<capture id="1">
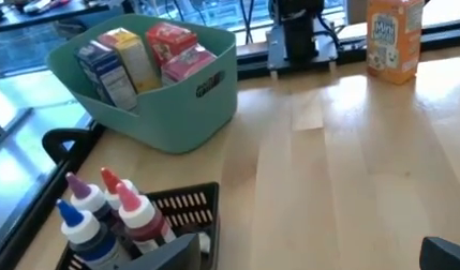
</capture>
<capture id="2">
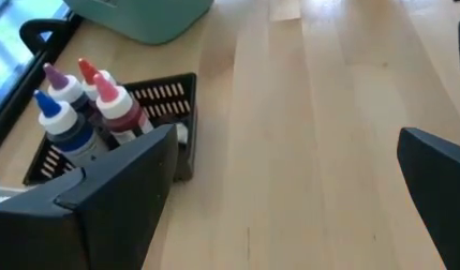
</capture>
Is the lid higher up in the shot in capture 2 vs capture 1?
yes

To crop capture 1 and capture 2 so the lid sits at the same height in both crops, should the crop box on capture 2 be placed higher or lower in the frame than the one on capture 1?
higher

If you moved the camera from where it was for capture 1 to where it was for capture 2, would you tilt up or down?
down

